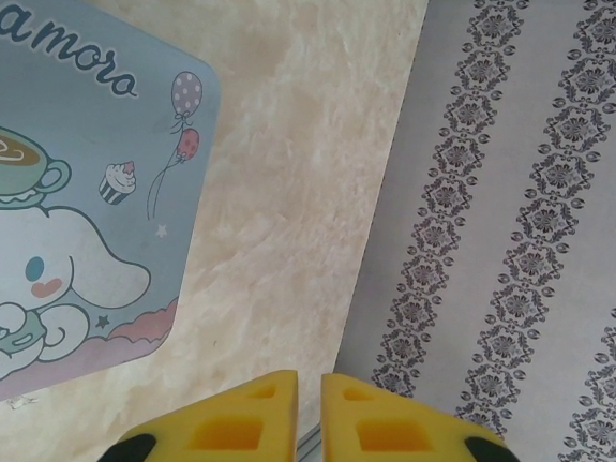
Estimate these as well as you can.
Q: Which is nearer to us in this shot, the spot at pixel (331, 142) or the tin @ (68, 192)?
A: The tin @ (68, 192).
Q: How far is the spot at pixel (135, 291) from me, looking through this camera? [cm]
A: 17.0 centimeters.
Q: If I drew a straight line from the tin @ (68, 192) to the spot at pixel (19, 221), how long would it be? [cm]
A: 1.7 centimeters.
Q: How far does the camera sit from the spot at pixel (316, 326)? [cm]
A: 52.0 centimeters.
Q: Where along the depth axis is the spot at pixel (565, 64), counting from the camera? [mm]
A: 537 millimeters.
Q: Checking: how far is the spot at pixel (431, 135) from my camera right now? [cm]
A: 62.2 centimeters.
